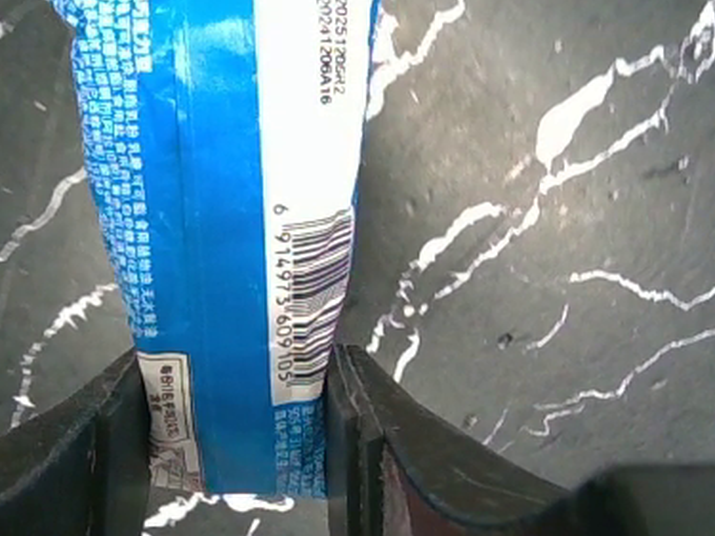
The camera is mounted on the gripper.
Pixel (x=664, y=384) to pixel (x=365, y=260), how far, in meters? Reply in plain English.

It comes to 0.090 m.

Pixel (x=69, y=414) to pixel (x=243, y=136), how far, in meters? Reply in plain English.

It comes to 0.047 m.

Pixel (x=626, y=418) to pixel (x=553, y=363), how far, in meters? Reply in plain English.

It comes to 0.026 m.

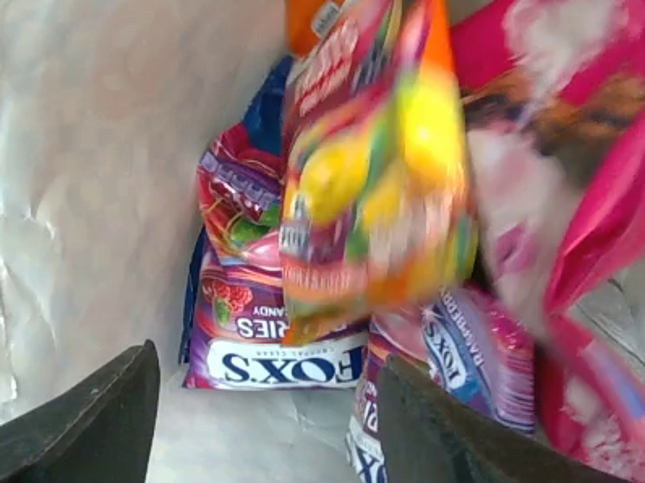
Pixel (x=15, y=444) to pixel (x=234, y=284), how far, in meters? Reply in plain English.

It comes to 0.216 m.

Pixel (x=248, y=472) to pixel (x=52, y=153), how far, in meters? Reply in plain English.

It comes to 0.186 m.

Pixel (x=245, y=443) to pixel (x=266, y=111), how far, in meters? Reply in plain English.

It comes to 0.169 m.

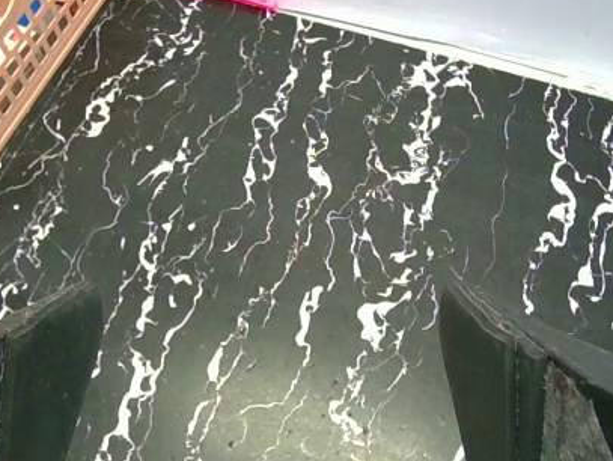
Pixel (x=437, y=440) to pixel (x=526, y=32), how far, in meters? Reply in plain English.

It comes to 0.394 m.

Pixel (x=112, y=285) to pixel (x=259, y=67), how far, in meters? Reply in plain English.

It comes to 0.256 m.

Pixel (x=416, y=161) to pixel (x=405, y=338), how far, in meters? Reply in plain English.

It comes to 0.166 m.

